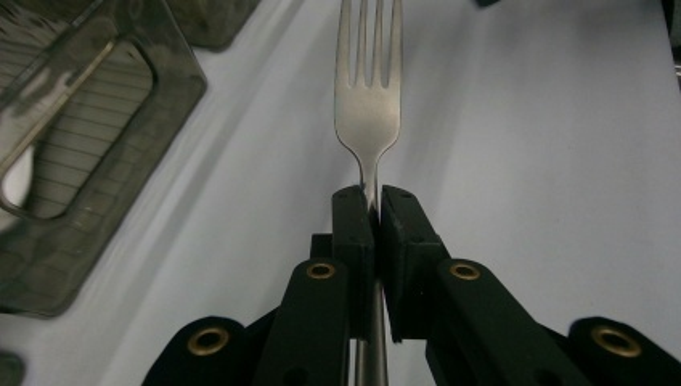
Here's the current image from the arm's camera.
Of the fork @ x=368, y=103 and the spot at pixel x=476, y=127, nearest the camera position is the fork @ x=368, y=103.
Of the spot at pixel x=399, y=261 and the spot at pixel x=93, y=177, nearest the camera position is the spot at pixel x=399, y=261.
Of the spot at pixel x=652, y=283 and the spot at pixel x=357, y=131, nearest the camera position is the spot at pixel x=357, y=131.
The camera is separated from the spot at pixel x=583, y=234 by 160 millimetres.
